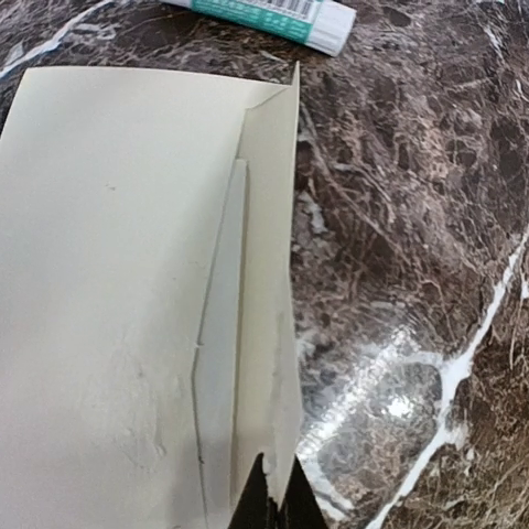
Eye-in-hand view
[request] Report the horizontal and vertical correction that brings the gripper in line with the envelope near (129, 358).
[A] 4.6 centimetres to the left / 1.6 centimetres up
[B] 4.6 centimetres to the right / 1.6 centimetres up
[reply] [A]
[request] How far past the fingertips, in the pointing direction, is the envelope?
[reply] 2.6 centimetres
